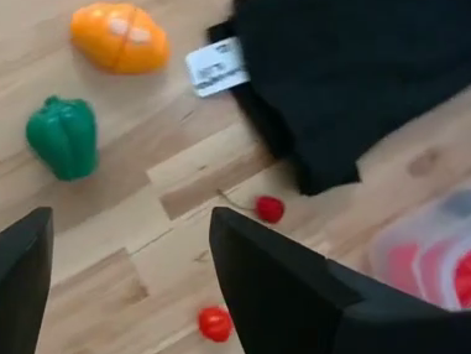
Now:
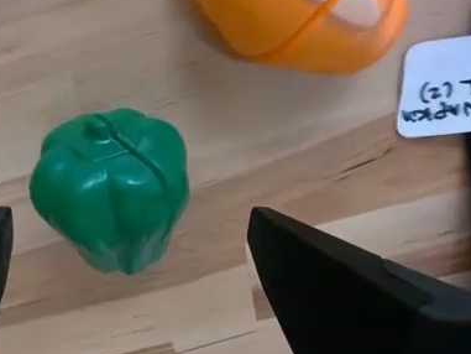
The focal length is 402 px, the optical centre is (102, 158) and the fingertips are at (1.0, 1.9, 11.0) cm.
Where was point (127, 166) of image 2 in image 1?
[66, 110]
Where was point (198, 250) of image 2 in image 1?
[121, 180]
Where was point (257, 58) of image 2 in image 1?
[113, 68]
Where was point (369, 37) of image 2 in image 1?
[150, 46]
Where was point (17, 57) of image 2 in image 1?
[11, 89]
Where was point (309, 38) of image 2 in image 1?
[126, 51]
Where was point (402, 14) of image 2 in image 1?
[162, 37]
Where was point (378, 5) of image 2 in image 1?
[147, 32]
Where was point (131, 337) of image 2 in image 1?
[101, 247]
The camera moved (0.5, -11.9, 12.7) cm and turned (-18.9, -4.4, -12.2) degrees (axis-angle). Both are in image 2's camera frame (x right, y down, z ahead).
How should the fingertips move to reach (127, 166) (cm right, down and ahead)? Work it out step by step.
Match in image 1: (66, 110)
Lens distortion: small
Without the rotation = (66, 110) rotated by (18.9, 4.4, 12.2) degrees = (122, -38)
Disparity in y = -38 - 166 = -204 px
Pixels from centre = -38 - 158 = -196 px
Depth = (focal length · move down - pixels from centre · move ahead) / disparity = (402 · (-11.9) - (-196) · 12.7) / (-204) = (-4783.8 - (-2489.2)) / (-204) = -2294.6 / (-204) = 11.2 cm
Right of the camera = (x - centre x) · depth / focal length = (127 - 102) · 11.2 / 402 = 0.7 cm
Down from the camera = (y - centre y) · depth / focal length = (166 - 158) · 11.2 / 402 = 0.2 cm
From the fingertips = (right, down, depth) - fingertips = (0.7, 0.2, 11.2) - (1.0, 1.9, 11.0) = (-0.3, -1.7, 0.2) cm
Would the fingertips close on that exact spot? maybe
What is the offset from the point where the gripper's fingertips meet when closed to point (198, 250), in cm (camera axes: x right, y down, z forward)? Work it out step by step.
Match in image 1: (121, 180)
Lens distortion: small
Without the rotation = (121, 180) rotated by (18.9, 4.4, 12.2) degrees = (163, 52)
Disparity in y = 52 - 250 = -198 px
Pixels from centre = 52 - 158 = -106 px
Depth = (focal length · move down - pixels from centre · move ahead) / disparity = (402 · (-11.9) - (-106) · 12.7) / (-198) = (-4783.8 - (-1346.2)) / (-198) = -3437.6 / (-198) = 17.4 cm
Right of the camera = (x - centre x) · depth / focal length = (198 - 102) · 17.4 / 402 = 4.2 cm
Down from the camera = (y - centre y) · depth / focal length = (250 - 158) · 17.4 / 402 = 4.0 cm
From the fingertips = (right, down, depth) - fingertips = (4.2, 4.0, 17.4) - (1.0, 1.9, 11.0) = (3.2, 2.1, 6.4) cm
Would the fingertips close on that exact spot? no
